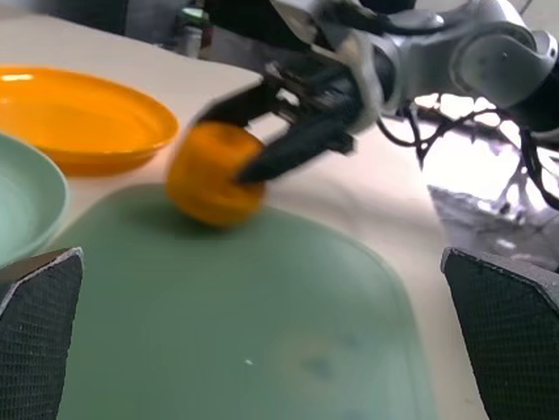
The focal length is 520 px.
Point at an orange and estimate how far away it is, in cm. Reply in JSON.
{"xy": [214, 150], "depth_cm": 31.5}
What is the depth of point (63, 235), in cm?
29.3
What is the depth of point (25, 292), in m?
0.076
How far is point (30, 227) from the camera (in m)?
0.285
